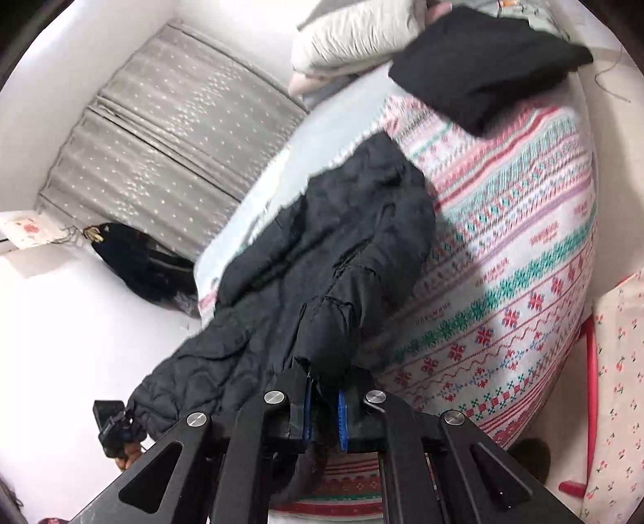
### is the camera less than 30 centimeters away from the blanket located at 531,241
Yes

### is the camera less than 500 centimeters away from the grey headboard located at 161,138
Yes

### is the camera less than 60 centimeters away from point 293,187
No

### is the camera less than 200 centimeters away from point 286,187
Yes

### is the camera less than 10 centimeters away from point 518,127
No

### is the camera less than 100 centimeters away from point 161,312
No

